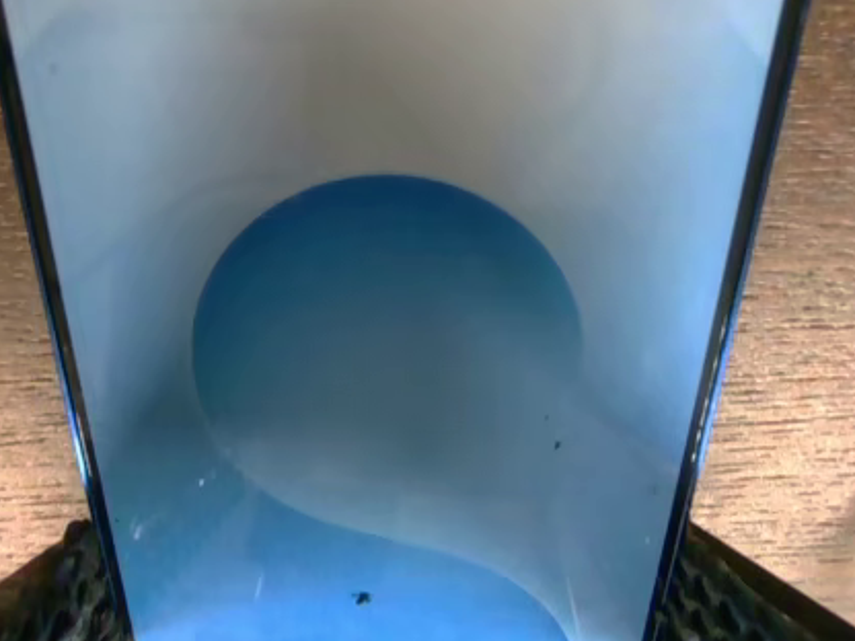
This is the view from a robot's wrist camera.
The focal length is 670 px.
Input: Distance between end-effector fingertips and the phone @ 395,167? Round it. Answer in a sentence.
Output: I'd put it at 6 centimetres.
